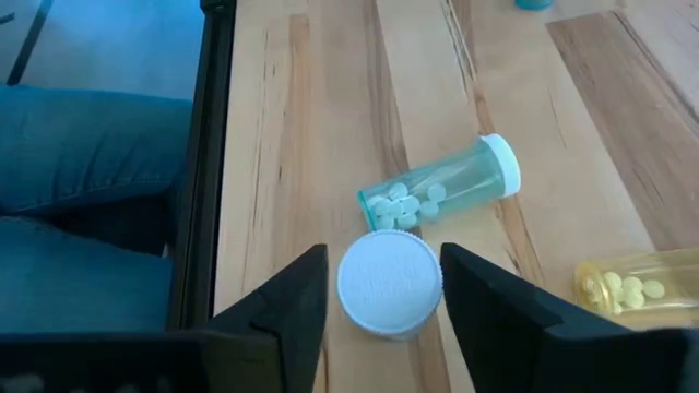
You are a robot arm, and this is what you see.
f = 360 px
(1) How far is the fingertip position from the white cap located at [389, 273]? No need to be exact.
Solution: around 2cm
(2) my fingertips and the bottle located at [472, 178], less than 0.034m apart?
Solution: no
